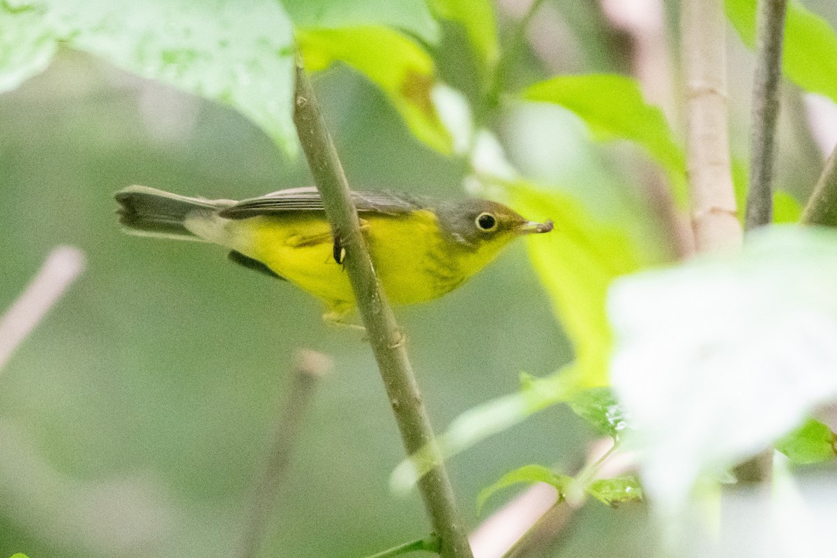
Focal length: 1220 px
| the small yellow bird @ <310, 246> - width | 4.3 centimeters |
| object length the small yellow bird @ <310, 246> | 14.2 centimeters |
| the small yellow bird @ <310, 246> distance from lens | 39.8 centimeters |
